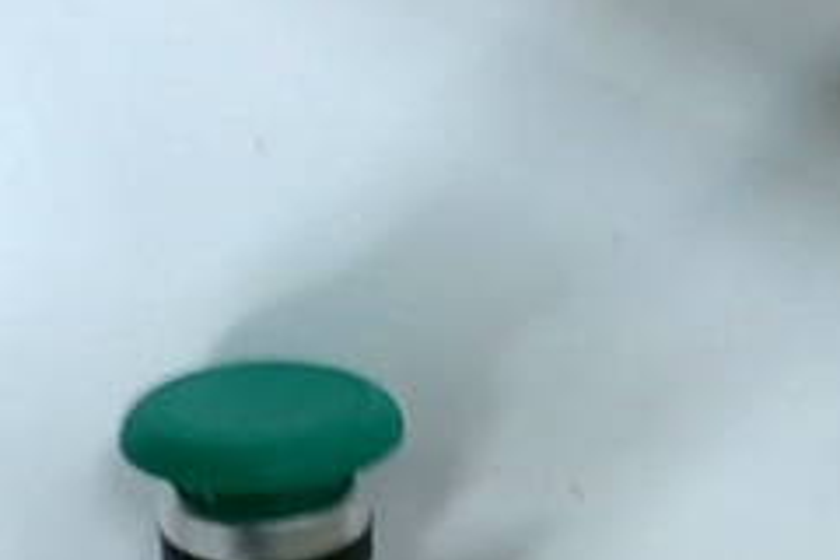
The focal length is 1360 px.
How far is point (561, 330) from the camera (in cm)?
20.4
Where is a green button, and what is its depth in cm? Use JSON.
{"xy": [260, 439], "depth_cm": 17.8}
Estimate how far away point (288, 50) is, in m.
0.20
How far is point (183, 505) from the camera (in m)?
0.18
